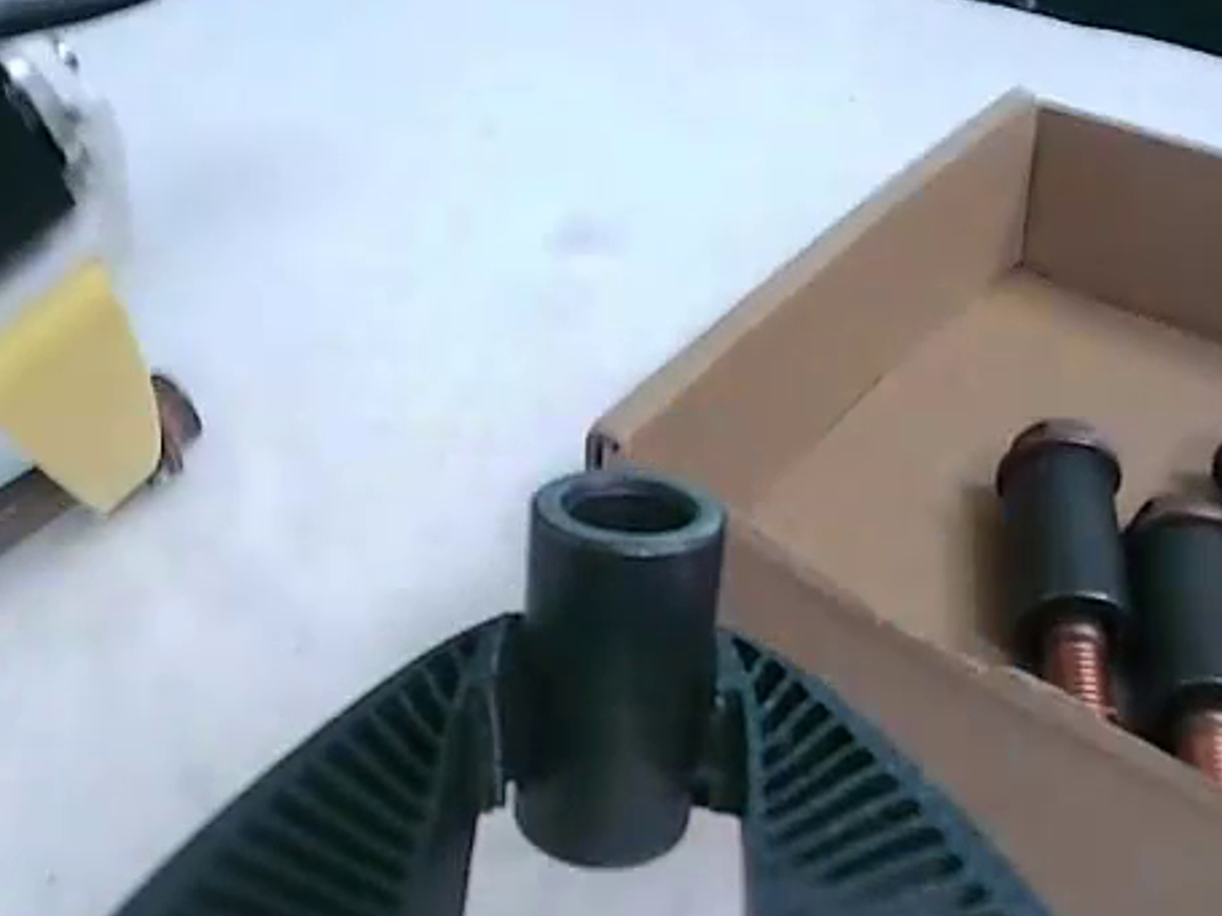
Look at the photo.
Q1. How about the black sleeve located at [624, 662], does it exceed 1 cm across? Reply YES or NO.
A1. YES

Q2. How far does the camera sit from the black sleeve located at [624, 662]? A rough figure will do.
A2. approx. 12 cm

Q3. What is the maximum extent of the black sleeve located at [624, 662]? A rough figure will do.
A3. approx. 4 cm

